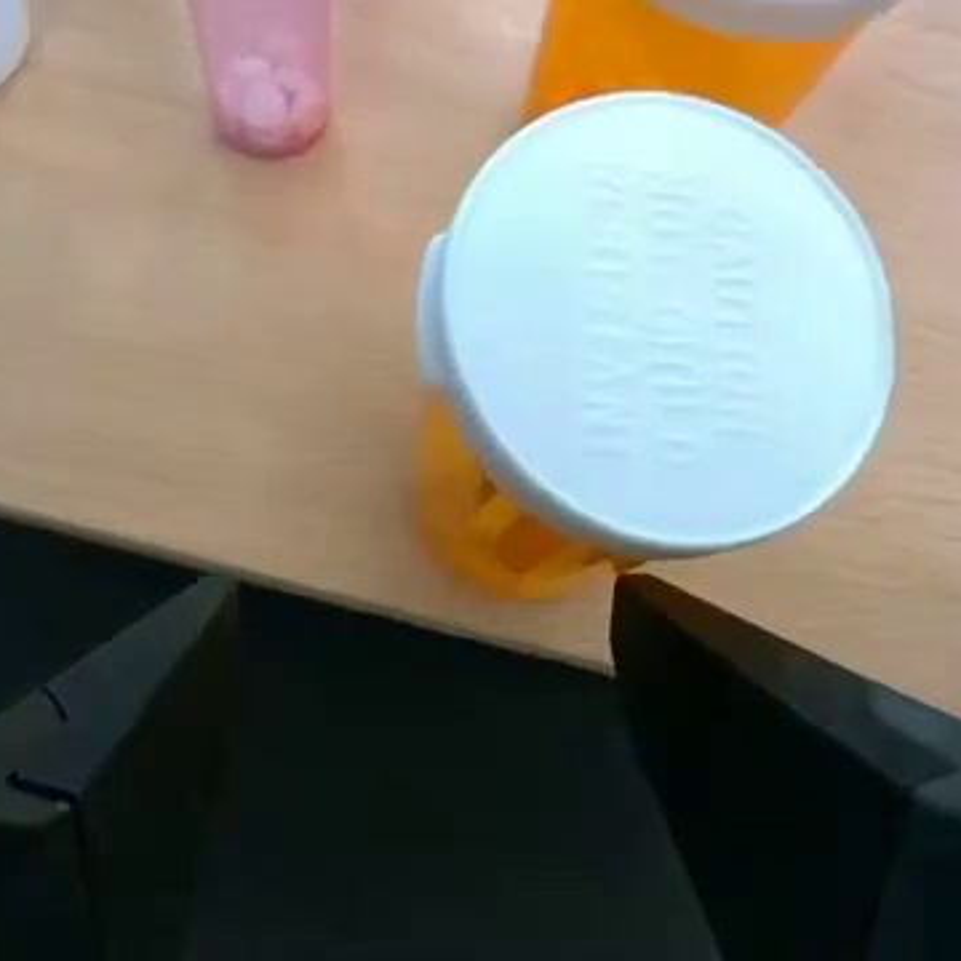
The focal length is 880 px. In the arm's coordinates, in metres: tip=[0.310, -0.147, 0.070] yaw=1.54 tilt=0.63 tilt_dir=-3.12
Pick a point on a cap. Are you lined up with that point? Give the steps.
Cap: pixel (655, 310)
Spot straight below the gripper: (425, 669)
Gap right in the image ~ 0.018 m
Gap up in the image ~ 0.027 m
Image right, in the arm's axes = (cos(yaw), sin(yaw)) = (cos(1.54), sin(1.54)) = (0.031, 1.000)
Image up, in the arm's axes = (-sin(yaw), cos(yaw)) = (-1.000, 0.031)
Move = gap right * image right + gap up * image up = 0.018 * (0.031, 1.000) + 0.027 * (-1.000, 0.031) = (-0.026, 0.019) m
Goal = tip + move = (0.310, -0.147) + (-0.026, 0.019) = (0.284, -0.128) m
Length of the move = sqrt((-0.026)**2 + 0.019**2) = 0.032 m
Lined up (within 0.02 m)? 0.032 >= 0.02, so no
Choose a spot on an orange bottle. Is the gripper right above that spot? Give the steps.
Orange bottle: pixel (732, 52)
Spot straight below the gripper: (425, 669)
Gap right in the image ~ 0.033 m
Gap up in the image ~ 0.064 m
Image right, in the arm's axes = (cos(yaw), sin(yaw)) = (cos(1.54), sin(1.54)) = (0.031, 1.000)
Image up, in the arm's axes = (-sin(yaw), cos(yaw)) = (-1.000, 0.031)
Move = gap right * image right + gap up * image up = 0.033 * (0.031, 1.000) + 0.064 * (-1.000, 0.031) = (-0.063, 0.035) m
Goal = tip + move = (0.310, -0.147) + (-0.063, 0.035) = (0.247, -0.112) m
Length of the move = sqrt((-0.063)**2 + 0.035**2) = 0.072 m
Lined up (within 0.02 m)? 0.072 >= 0.02, so no
